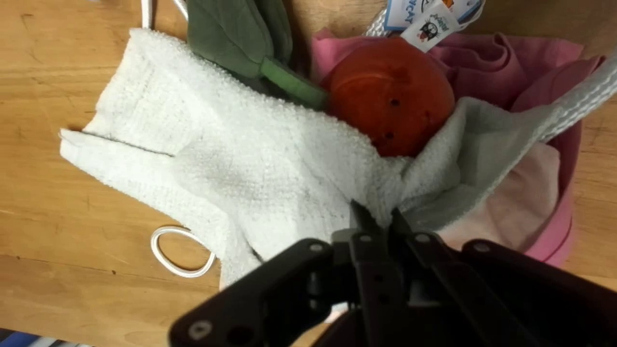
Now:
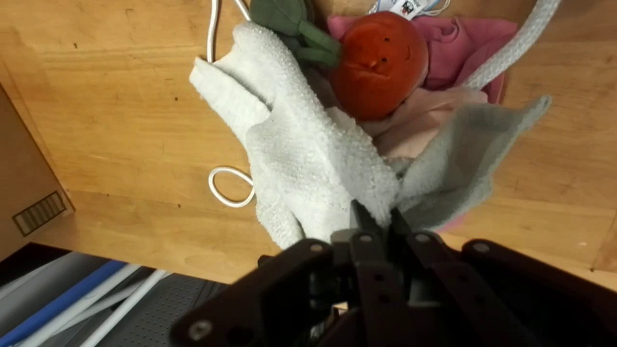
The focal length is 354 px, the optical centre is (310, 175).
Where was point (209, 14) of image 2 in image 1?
[142, 24]
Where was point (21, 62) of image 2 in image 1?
out of view
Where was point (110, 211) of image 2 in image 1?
[23, 277]
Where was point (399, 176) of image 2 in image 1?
moved
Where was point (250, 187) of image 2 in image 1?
[208, 252]
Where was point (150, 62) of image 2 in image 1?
[62, 89]
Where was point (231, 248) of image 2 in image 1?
hidden
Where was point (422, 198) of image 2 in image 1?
moved
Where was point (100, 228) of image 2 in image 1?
[11, 297]
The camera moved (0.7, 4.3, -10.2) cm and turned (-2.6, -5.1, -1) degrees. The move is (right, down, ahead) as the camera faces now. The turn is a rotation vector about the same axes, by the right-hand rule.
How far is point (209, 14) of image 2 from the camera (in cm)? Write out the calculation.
In image 1: (142, 24)
Lens distortion: small
Without the rotation = (142, 24) rotated by (2.6, 5.1, 1) degrees = (179, 8)
Disparity in x = 179 - 209 = -30 px
Pixels from centre = 179 - 310 = -131 px
Depth = (focal length * move right - pixels from centre * move ahead) / disparity = (354 * 0.7 - (-131) * (-10.2)) / (-30) = (247.8 - 1336.2) / (-30) = -1088.4 / (-30) = 36.3 cm
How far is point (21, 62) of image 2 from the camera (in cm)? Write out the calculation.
In image 1: out of view, so can't triangulate
Depth by eye ~ 48.0 cm
